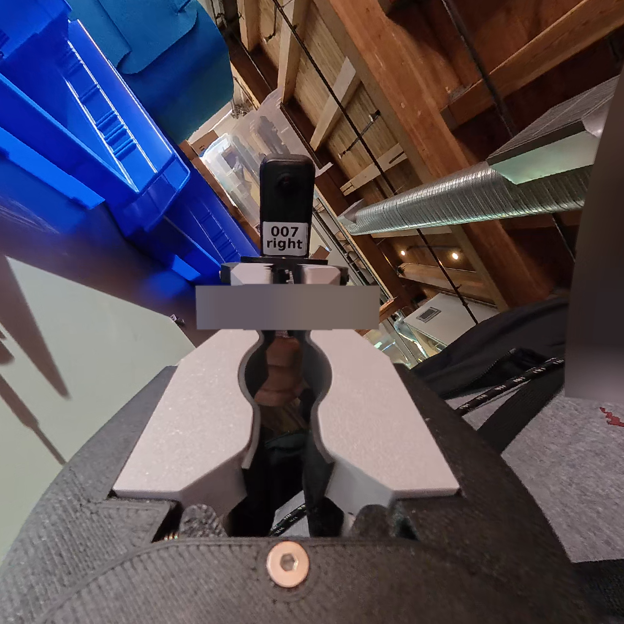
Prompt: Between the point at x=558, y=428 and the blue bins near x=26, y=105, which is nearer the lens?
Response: The point at x=558, y=428

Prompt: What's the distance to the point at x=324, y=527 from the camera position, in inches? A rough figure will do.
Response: Approximately 7in

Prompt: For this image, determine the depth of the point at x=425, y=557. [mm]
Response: Approximately 50mm

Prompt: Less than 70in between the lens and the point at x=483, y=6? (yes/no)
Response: No

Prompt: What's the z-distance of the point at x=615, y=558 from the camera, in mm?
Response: Approximately 129mm

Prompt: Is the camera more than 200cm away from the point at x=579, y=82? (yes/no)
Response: Yes

